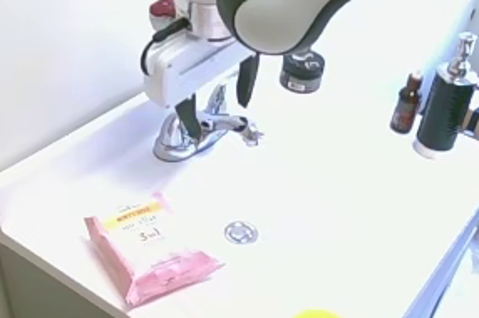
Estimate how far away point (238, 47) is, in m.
0.803
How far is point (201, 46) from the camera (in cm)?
75.0
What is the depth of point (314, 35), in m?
0.608
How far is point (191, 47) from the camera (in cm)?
73.9
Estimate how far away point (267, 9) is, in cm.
58.3
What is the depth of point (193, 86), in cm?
78.5
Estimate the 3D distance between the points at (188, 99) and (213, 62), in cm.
5.6
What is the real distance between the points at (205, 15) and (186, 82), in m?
0.092
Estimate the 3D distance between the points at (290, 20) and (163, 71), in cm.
19.8
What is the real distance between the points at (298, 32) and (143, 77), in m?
0.234
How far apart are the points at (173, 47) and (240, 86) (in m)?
0.176
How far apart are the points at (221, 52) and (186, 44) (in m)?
0.063
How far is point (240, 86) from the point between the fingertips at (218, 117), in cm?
5.2
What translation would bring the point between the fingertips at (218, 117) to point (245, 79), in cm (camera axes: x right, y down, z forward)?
3.8, -4.6, -3.1
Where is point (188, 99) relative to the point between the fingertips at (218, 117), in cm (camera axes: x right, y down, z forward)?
-2.8, -0.8, -9.5
